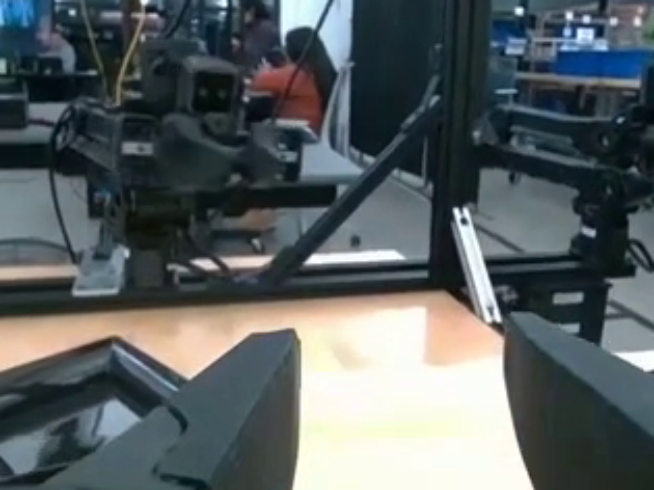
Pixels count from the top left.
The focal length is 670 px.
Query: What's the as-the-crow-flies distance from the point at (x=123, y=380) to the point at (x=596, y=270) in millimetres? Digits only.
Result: 808
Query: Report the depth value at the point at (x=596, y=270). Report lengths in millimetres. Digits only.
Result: 916
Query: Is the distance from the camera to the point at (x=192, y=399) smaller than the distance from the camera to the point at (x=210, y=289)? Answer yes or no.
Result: yes
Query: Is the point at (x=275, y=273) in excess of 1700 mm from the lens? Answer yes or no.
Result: no
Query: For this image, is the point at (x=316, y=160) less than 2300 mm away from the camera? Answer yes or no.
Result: yes
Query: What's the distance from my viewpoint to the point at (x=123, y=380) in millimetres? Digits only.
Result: 239
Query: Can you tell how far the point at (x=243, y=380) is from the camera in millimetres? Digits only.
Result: 82
